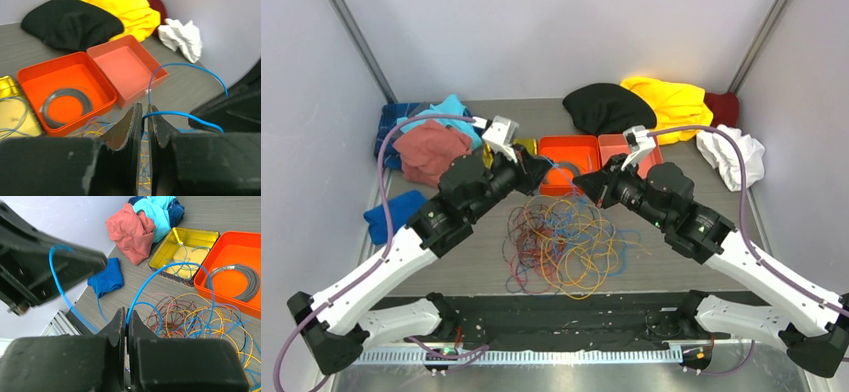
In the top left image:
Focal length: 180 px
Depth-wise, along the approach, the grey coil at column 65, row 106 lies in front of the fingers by 18.4 cm.
